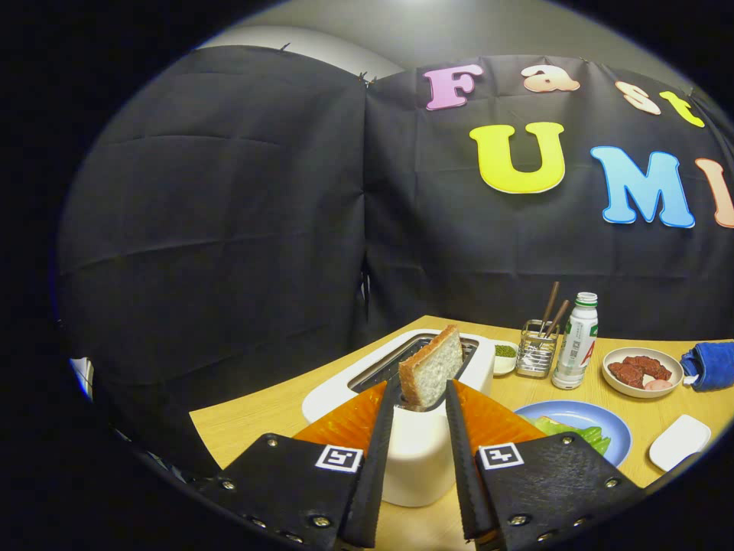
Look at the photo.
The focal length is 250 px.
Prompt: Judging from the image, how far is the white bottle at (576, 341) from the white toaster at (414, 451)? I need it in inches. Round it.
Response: Approximately 15 in.

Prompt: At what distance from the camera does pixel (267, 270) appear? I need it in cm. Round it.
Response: The camera is 76 cm from pixel (267, 270).

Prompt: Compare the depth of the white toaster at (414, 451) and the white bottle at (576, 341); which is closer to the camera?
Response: The white toaster is nearer the lens.

